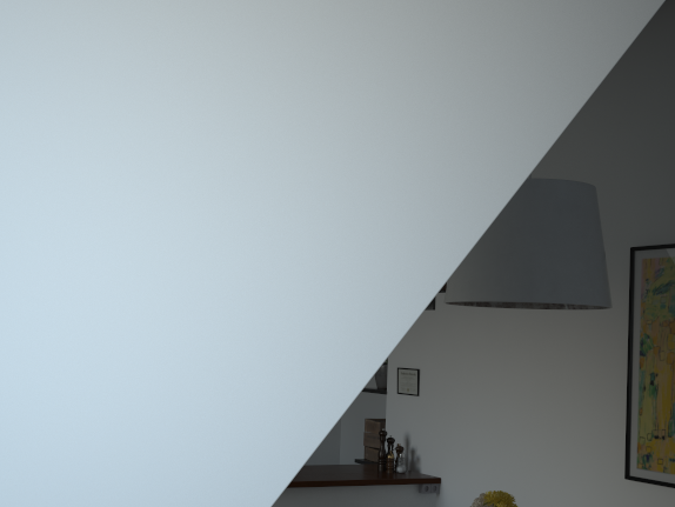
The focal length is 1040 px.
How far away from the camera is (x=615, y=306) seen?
5.60 meters

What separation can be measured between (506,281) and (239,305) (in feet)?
10.4

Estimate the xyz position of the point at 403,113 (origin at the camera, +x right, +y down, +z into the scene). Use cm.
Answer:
(8, -18, 134)

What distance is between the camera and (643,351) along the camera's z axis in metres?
5.37

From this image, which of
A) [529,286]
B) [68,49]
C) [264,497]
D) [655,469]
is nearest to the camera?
[68,49]

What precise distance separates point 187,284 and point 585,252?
3.37 meters

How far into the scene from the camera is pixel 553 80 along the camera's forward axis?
146 cm

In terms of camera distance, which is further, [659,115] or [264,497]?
[659,115]

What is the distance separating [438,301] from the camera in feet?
22.7

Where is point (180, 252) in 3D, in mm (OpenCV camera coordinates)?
(-177, -2, 1171)

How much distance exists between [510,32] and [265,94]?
384mm

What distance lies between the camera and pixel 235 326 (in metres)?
1.20

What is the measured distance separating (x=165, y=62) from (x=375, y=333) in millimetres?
414

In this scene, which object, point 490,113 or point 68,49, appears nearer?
point 68,49

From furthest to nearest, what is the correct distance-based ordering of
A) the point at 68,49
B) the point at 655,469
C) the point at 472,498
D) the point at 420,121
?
the point at 472,498 > the point at 655,469 > the point at 420,121 > the point at 68,49

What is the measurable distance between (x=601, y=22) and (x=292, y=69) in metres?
0.50

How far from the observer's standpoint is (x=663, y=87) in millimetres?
5454

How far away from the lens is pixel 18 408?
3.50 feet

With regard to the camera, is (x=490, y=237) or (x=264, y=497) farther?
(x=490, y=237)

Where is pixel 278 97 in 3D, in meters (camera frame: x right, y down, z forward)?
(-0.07, -0.18, 1.25)

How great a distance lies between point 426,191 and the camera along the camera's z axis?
1347 mm

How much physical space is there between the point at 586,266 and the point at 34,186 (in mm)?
3498

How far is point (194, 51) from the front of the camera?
1194 mm
